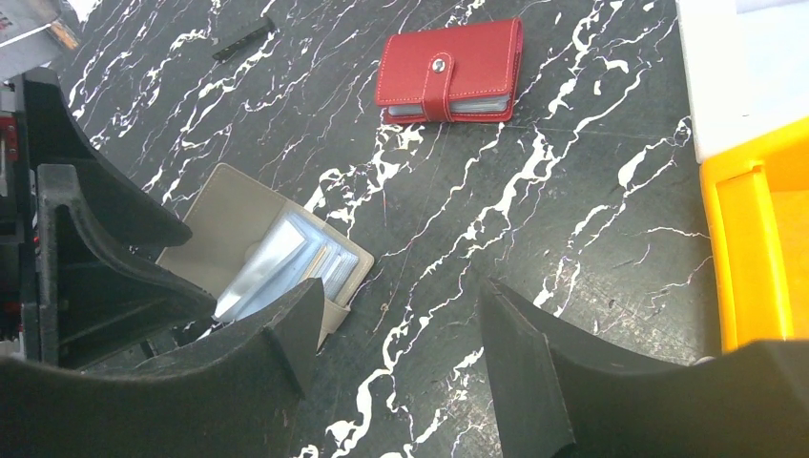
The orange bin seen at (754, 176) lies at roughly 192 millimeters from the camera.
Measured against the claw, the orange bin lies right.
